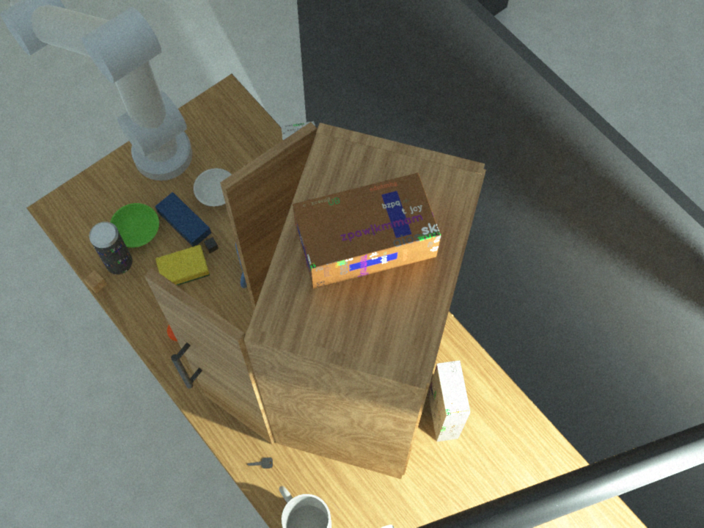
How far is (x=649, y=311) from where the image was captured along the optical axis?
1.592 meters

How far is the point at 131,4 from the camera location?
3.128m

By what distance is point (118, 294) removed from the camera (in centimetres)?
183.2

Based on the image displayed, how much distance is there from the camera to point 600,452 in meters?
2.182

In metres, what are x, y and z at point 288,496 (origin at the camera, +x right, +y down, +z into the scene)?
(-0.106, 0.390, 1.592)

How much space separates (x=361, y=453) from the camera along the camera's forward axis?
1593mm

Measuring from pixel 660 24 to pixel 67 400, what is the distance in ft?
7.175

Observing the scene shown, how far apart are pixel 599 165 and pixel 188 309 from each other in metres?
0.662

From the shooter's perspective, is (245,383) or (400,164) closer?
(400,164)

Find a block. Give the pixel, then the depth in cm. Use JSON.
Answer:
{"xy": [94, 281], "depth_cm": 181.4}

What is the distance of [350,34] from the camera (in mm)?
1897

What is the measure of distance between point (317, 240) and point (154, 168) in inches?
32.77

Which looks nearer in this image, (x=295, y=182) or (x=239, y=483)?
(x=295, y=182)

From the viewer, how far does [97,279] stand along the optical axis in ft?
5.956

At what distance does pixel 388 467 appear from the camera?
5.357 feet

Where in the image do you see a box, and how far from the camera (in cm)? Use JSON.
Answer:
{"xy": [182, 219], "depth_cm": 186.8}

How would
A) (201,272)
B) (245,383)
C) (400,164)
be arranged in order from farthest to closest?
(201,272)
(245,383)
(400,164)

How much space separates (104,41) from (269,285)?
0.615 m

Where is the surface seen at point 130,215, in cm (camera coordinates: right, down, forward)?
(-44.3, -9.7, 189.4)
